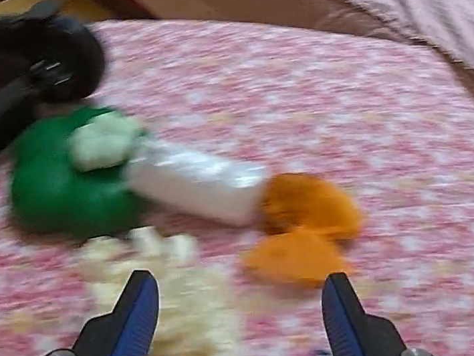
Does the white wrapper near (x=214, y=187) stretch wider than 2 cm? (yes/no)
yes
How long is the white wrapper near (x=214, y=187), as best you can tell?
around 7.2 cm
